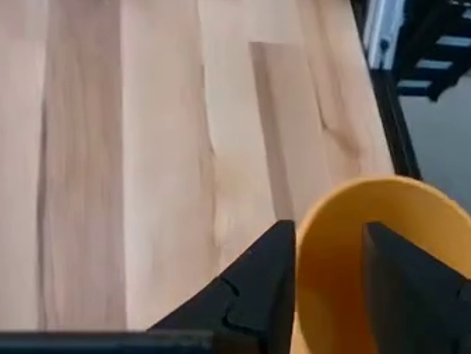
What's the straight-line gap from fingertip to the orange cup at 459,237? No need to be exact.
7 cm
